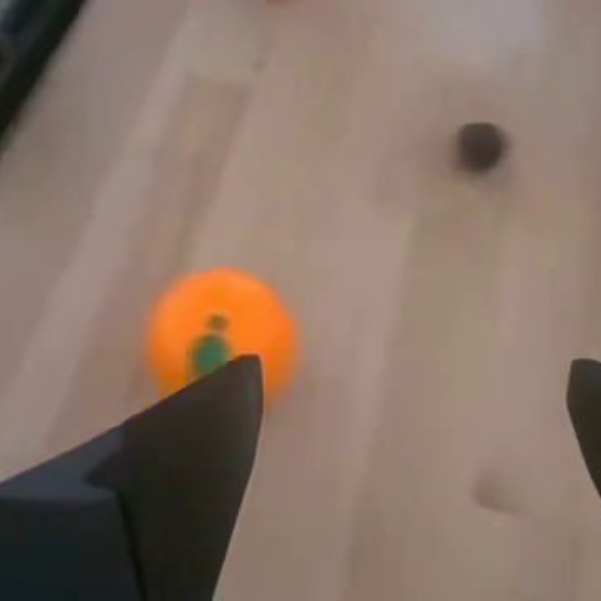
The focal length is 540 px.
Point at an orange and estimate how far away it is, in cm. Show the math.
Pixel: (217, 318)
Edge pixels: (150, 329), (294, 340)
Span in pixels = √((294 - 150)² + (340 - 329)²) = 144 px
Actual span ≈ 4.9 cm
Depth = focal length × actual span / span in pixels = 540 × 4.9 / 144 = 18.4 cm
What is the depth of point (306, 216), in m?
0.251
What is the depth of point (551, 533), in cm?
21.9
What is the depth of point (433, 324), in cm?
24.3
